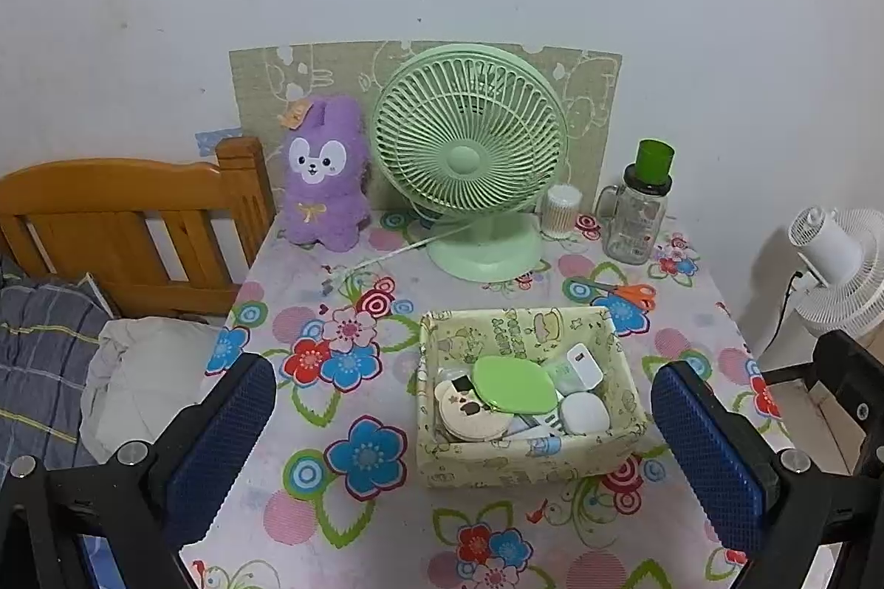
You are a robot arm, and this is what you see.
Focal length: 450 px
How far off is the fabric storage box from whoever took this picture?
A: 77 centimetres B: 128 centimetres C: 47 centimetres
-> C
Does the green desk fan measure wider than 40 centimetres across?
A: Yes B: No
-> B
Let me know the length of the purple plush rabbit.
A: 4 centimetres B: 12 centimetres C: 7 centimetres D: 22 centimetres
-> D
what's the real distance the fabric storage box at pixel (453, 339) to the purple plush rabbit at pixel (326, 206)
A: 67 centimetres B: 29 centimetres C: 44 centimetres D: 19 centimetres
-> B
